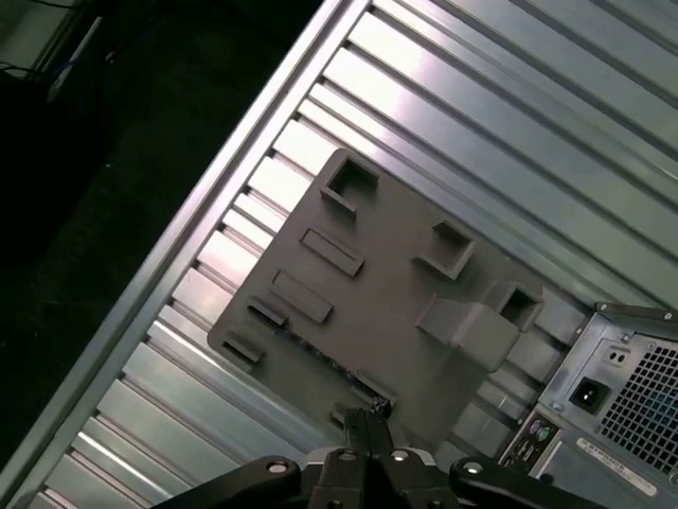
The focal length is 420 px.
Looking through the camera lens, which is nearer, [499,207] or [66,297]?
[499,207]

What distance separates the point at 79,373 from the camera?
0.366 m

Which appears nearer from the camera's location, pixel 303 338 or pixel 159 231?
pixel 303 338

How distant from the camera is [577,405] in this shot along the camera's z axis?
1.065ft

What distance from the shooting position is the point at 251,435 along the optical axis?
1.192ft

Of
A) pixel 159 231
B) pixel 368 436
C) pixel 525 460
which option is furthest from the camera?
pixel 159 231

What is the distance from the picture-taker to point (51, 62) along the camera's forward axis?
3.508 feet

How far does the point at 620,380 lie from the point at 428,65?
11.80 inches

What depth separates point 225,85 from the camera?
1182mm

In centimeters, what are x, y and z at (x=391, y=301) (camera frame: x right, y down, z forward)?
(4.5, 3.6, 36.0)

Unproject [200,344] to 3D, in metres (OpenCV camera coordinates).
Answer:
(-0.122, 0.075, 0.368)

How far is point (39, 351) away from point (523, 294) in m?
1.322

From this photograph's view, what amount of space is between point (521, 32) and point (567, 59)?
0.048 m

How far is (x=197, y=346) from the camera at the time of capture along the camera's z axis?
369 mm

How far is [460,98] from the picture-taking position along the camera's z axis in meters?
0.373

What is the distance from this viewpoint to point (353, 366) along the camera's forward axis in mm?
358

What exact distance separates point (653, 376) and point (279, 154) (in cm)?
33.3

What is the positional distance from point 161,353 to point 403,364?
213 mm

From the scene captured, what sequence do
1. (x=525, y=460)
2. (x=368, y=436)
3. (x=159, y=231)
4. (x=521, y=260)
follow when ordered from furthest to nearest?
(x=159, y=231)
(x=521, y=260)
(x=525, y=460)
(x=368, y=436)

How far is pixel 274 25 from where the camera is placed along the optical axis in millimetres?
1174

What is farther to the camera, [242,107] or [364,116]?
[242,107]

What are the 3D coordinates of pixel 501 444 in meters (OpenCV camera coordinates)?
(0.141, 0.161, 0.362)

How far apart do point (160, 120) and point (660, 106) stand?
1177 millimetres
